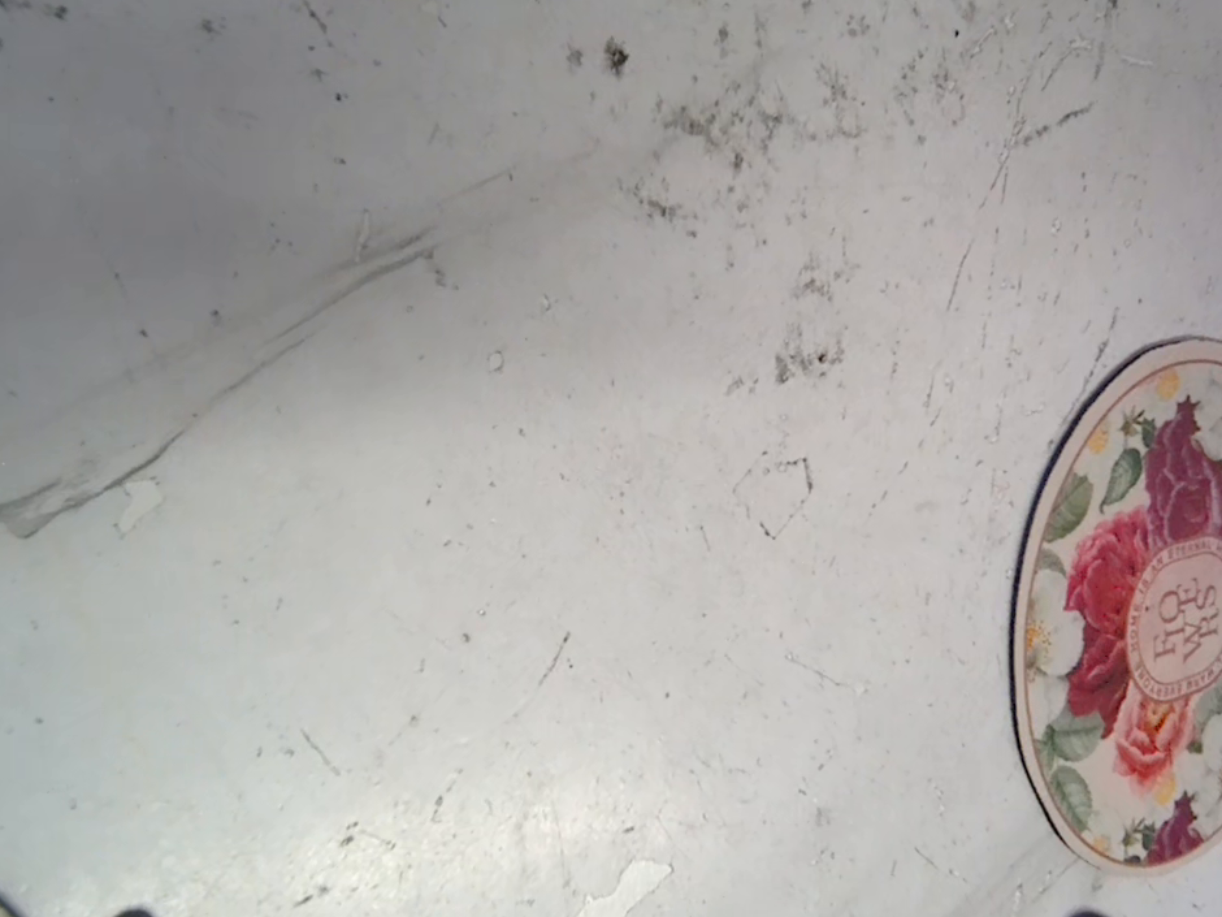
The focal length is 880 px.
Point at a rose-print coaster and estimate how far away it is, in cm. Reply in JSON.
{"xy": [1166, 588], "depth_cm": 30.9}
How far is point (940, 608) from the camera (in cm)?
26.3
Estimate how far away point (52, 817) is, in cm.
16.5
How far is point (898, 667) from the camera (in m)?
0.258
